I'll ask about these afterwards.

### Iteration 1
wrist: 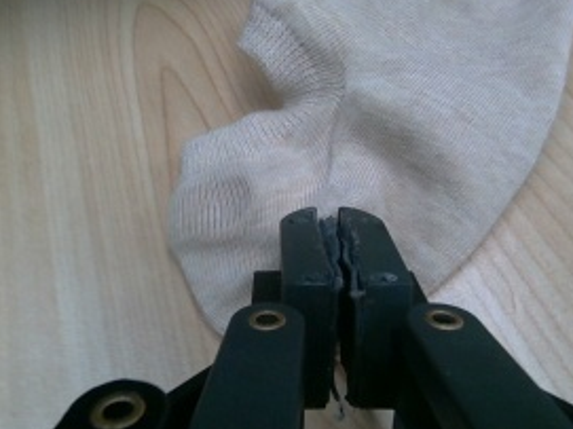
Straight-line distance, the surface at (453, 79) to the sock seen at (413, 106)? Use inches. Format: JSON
{"value_in": 0.8}
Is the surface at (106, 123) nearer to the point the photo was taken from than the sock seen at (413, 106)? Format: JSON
{"value": false}
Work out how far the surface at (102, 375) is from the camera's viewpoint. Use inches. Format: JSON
{"value_in": 4.2}
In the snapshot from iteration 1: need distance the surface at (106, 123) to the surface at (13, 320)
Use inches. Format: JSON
{"value_in": 2.6}

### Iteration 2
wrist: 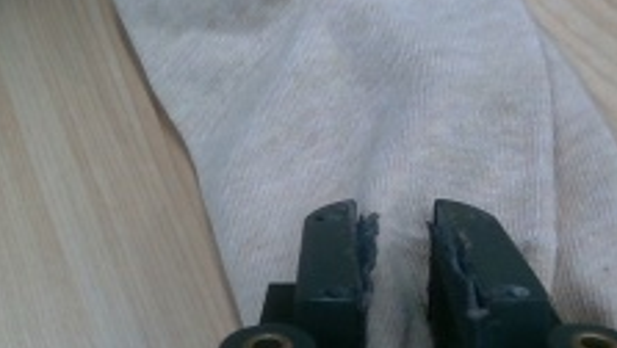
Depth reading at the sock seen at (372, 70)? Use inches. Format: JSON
{"value_in": 5.2}
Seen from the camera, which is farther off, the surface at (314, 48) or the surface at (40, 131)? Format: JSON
{"value": "surface at (40, 131)"}
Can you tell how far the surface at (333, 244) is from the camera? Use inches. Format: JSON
{"value_in": 3.4}
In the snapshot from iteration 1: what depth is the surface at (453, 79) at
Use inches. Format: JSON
{"value_in": 4.8}
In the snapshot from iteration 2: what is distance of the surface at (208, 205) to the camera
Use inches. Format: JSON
{"value_in": 5.3}
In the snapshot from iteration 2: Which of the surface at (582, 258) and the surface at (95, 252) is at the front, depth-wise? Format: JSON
{"value": "surface at (582, 258)"}
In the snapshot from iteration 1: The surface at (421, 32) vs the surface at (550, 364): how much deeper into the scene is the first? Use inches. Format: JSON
{"value_in": 1.9}
